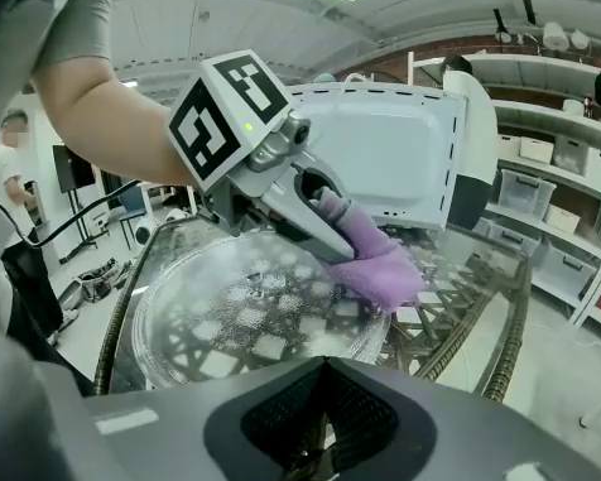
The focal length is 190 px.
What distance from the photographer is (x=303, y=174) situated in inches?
7.05

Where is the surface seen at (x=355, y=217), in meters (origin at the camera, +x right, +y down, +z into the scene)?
(0.047, -0.020, 0.161)

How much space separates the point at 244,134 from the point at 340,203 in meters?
0.095

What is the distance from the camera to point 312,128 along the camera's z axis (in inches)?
11.31

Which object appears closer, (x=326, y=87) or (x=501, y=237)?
(x=326, y=87)

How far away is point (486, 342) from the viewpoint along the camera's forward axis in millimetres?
105

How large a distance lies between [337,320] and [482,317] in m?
0.157

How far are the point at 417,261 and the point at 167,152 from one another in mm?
327

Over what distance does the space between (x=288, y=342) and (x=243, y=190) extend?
0.396 ft

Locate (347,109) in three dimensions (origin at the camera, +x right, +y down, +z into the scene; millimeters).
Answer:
(66, -205, 263)

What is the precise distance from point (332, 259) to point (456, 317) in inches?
5.59

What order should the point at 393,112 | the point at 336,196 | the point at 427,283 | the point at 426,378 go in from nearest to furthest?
the point at 426,378 < the point at 336,196 < the point at 427,283 < the point at 393,112

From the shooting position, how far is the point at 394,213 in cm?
32.0

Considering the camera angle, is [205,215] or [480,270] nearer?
[205,215]

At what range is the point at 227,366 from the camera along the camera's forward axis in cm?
12.3

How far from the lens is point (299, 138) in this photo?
158mm

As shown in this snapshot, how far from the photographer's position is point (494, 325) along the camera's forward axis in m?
0.120

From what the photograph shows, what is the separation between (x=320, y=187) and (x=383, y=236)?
81 mm

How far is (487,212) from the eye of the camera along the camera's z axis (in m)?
1.145

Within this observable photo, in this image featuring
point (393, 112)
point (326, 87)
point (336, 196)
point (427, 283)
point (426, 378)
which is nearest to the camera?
point (426, 378)

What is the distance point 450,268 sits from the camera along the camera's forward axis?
229mm

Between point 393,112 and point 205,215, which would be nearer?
point 205,215

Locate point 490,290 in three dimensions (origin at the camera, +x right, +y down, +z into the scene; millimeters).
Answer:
(243, 59, 167)
